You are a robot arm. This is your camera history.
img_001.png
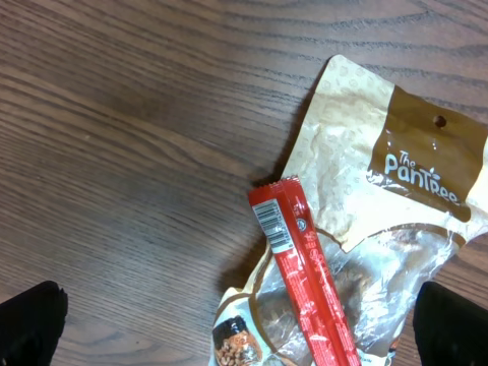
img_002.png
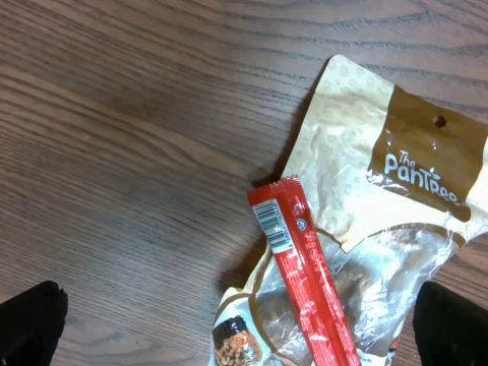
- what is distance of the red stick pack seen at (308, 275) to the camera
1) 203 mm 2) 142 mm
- 1
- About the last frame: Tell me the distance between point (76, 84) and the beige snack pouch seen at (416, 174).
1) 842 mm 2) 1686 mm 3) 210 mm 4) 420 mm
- 3
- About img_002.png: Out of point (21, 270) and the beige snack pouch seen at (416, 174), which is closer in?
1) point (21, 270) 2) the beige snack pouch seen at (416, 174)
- 2
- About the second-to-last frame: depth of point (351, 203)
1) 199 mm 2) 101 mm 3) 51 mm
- 1
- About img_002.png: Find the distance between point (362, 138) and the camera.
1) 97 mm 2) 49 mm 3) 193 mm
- 3
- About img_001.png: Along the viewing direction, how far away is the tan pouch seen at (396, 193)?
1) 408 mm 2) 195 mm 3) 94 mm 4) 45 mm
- 2
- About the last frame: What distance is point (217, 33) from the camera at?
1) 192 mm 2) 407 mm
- 1
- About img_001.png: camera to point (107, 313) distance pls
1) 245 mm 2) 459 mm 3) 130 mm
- 1
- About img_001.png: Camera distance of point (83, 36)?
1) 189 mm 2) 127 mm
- 1
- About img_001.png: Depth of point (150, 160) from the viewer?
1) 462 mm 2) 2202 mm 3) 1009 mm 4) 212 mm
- 4
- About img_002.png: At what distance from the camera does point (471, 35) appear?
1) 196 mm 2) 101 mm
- 1
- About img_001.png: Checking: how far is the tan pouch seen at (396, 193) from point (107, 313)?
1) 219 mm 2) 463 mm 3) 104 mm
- 1
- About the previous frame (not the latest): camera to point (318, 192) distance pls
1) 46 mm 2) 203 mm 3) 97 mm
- 2
